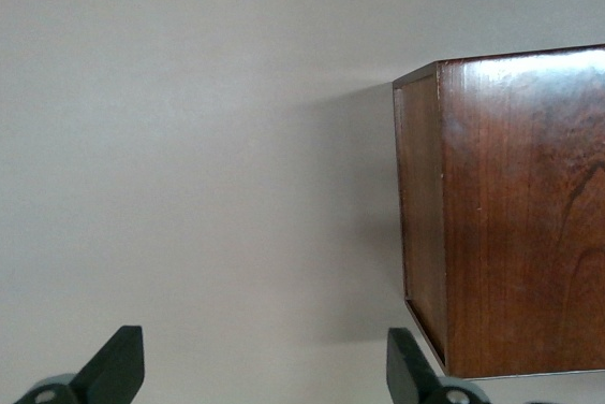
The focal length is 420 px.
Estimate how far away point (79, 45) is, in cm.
61.5
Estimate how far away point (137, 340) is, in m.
0.15
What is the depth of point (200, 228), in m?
0.65
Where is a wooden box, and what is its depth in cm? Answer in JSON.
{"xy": [515, 140], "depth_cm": 41.2}
